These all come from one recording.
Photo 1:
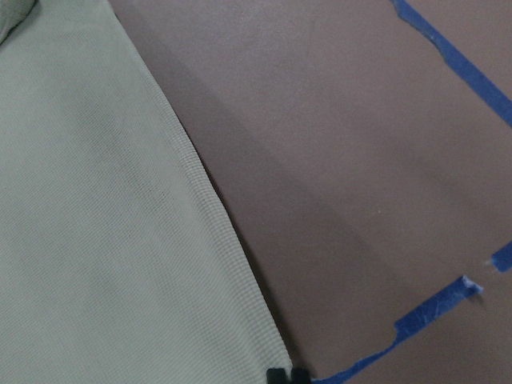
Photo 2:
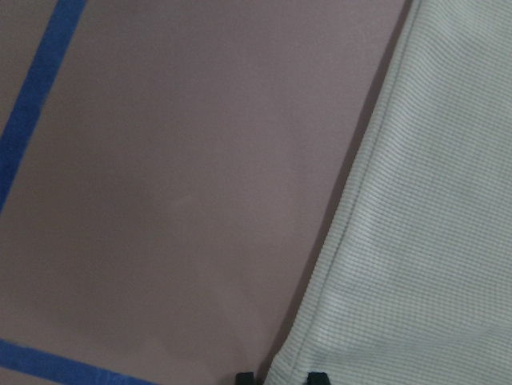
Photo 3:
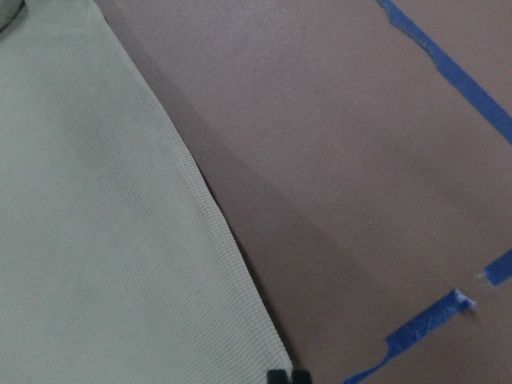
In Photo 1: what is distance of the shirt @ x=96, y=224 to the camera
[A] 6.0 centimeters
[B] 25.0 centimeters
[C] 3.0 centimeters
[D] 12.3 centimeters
[B] 25.0 centimeters
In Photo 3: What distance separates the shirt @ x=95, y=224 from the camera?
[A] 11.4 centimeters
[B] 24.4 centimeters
[B] 24.4 centimeters
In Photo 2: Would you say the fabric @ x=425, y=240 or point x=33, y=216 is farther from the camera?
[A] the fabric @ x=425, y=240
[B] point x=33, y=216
[A] the fabric @ x=425, y=240
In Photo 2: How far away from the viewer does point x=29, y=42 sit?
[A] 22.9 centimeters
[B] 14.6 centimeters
[B] 14.6 centimeters
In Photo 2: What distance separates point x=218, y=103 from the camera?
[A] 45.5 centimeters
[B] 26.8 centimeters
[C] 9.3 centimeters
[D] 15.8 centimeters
[D] 15.8 centimeters
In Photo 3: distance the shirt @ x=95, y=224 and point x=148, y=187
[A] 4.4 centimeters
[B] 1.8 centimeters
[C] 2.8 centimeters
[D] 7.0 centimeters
[A] 4.4 centimeters
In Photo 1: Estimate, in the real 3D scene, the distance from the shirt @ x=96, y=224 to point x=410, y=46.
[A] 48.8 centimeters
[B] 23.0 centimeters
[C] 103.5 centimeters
[B] 23.0 centimeters
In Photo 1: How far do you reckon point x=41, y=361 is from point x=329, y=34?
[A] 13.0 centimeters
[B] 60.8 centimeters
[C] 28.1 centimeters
[C] 28.1 centimeters
